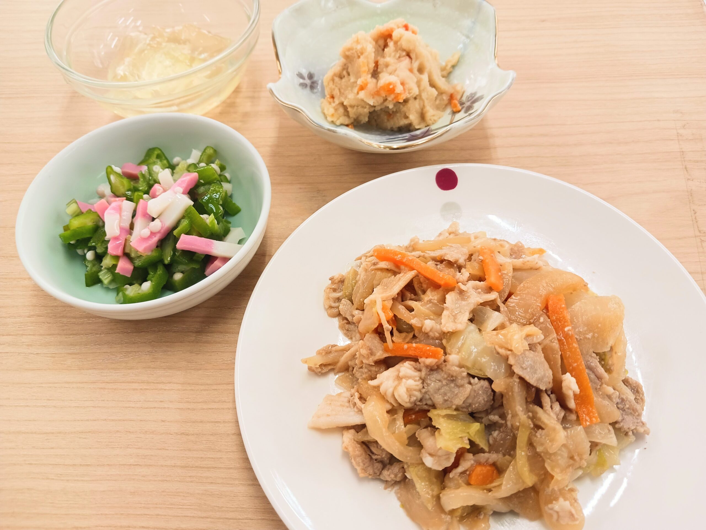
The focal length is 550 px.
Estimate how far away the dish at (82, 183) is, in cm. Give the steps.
Edges: (17, 214), (269, 212)
Real size: about 13.5 cm
Size in the image = sqrt((269 - 17)^2 + (214 - 212)^2) = 252 px
Depth = focal length * real size / size in the image = 550 * 13.5 / 252 = 29.5 cm
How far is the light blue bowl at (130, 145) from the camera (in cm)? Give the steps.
Edges: (17, 216), (268, 216)
Real size: about 13.4 cm
Size in the image = 268 - 17 = 251 px
Depth = focal length * real size / size in the image = 550 * 13.4 / 251 = 29.4 cm
